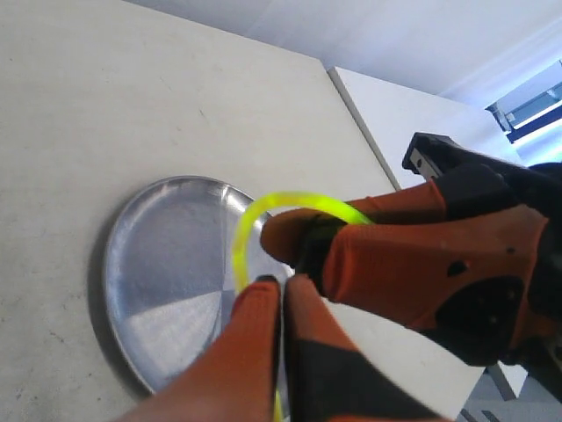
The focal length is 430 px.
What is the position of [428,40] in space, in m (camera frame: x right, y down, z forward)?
(0.424, -0.433, 1.254)

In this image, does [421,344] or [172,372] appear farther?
[421,344]

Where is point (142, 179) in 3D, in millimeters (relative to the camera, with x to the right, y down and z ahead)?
(-149, -13, 468)

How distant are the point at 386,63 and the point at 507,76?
767 millimetres

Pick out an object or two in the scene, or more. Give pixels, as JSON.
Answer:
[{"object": "thin flexible stick", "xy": [252, 219]}]

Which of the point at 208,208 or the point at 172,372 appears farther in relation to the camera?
the point at 208,208

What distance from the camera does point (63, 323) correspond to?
0.34 meters

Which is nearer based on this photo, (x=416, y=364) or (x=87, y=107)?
(x=87, y=107)

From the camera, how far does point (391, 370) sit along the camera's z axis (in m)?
0.59

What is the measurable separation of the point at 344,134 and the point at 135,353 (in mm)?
640

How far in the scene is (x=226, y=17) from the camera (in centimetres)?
86.1

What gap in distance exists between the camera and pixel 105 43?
54.3cm

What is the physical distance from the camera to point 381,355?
1.953ft

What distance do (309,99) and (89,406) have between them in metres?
0.67

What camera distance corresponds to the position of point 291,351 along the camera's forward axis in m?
0.09

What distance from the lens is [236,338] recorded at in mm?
83

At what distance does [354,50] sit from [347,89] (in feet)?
0.73

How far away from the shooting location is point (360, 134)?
95.3cm
